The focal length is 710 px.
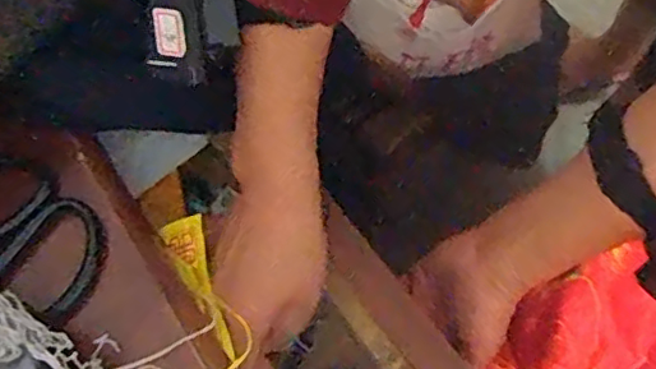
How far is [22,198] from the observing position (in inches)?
16.70

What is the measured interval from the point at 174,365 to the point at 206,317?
0.031m

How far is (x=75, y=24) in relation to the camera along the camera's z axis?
0.416 m

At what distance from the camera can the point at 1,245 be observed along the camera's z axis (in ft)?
1.365

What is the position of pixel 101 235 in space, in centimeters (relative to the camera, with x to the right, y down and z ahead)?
(-13.4, 3.0, 42.5)

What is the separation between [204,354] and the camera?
0.400 meters

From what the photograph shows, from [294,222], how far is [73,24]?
17.1 centimetres

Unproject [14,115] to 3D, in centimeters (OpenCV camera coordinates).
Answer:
(-18.4, -4.1, 42.4)

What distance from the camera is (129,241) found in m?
0.426

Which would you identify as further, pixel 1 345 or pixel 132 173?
pixel 132 173

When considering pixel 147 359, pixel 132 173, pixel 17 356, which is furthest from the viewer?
pixel 132 173

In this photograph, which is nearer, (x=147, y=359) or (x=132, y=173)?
(x=147, y=359)

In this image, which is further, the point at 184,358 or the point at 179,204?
the point at 179,204

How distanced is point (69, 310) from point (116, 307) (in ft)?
0.082

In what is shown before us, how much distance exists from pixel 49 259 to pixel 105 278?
3.4 centimetres

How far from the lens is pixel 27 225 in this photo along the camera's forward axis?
42.0cm

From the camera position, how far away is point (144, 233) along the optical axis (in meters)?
0.433

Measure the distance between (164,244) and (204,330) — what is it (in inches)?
2.42

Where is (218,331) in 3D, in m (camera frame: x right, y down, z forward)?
(-0.062, 0.083, 0.405)

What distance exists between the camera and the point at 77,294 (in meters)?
0.406

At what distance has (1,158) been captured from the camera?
0.429 metres

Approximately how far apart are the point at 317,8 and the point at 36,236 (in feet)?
0.690

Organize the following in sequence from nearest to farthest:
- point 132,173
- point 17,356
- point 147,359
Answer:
point 17,356, point 147,359, point 132,173
